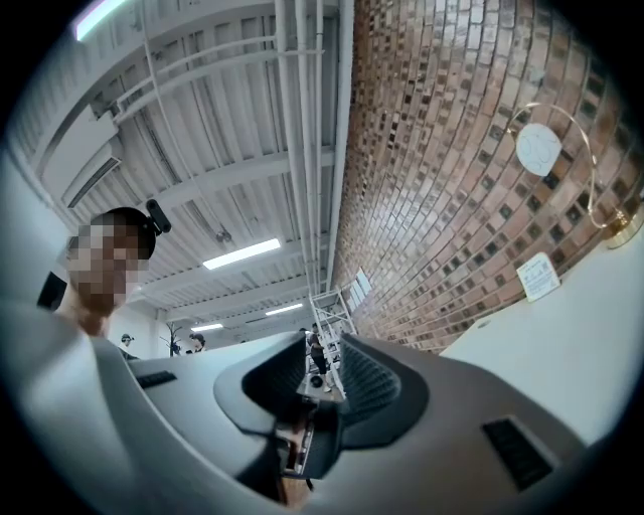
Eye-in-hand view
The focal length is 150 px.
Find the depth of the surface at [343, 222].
About 189.7 centimetres from the camera.
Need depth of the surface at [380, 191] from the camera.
Its depth is about 101.7 centimetres.
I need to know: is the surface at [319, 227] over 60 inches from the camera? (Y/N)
Y
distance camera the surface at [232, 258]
About 197.0 centimetres from the camera.
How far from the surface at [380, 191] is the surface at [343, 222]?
My estimate is 89.3 centimetres.
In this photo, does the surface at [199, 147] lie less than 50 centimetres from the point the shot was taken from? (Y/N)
N
